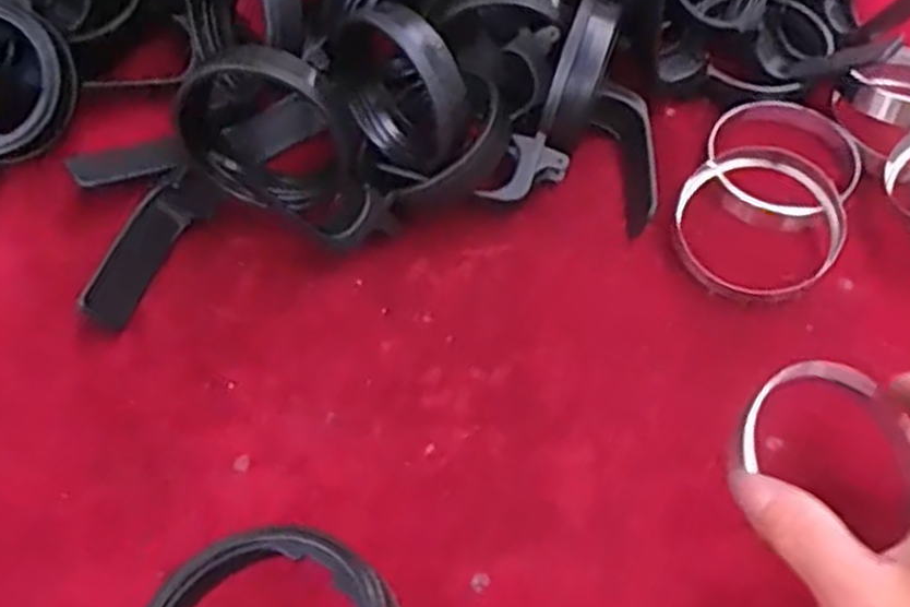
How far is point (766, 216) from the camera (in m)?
0.383
